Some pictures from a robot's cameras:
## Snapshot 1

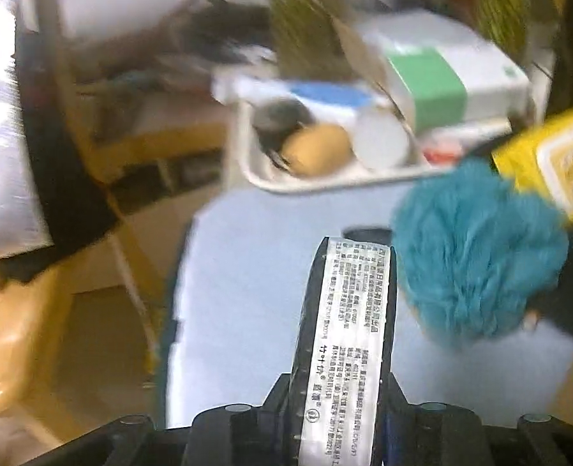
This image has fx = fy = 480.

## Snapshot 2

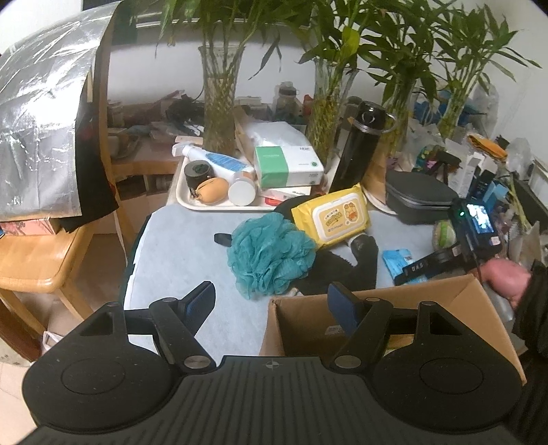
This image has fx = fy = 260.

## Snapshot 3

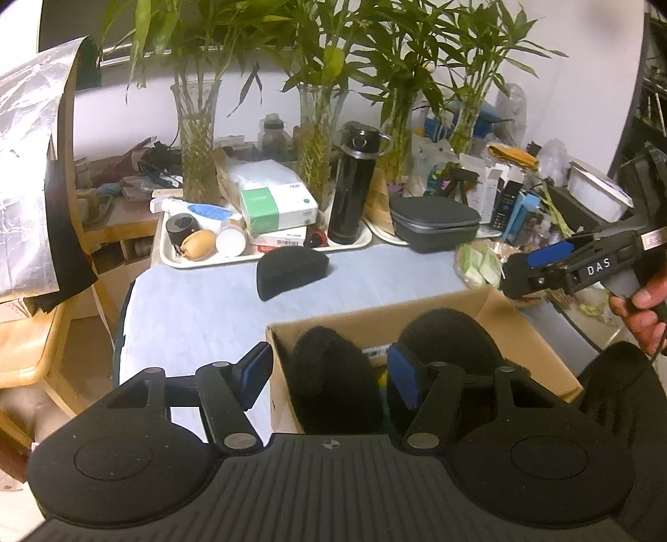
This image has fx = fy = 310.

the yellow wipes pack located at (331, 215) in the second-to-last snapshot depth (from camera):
0.417 meters
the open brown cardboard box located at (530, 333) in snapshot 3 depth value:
0.278 meters
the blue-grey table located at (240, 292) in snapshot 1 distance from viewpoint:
0.383 meters
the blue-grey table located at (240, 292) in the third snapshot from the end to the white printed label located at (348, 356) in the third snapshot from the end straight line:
0.273 meters
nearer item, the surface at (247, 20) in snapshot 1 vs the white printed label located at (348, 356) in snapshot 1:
the white printed label located at (348, 356) in snapshot 1
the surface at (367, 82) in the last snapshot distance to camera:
0.519 meters
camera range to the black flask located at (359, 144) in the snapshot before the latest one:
0.462 meters
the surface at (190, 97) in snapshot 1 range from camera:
0.833 meters
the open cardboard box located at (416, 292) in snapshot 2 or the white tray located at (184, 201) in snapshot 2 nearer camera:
the open cardboard box
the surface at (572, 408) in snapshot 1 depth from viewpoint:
0.160 meters
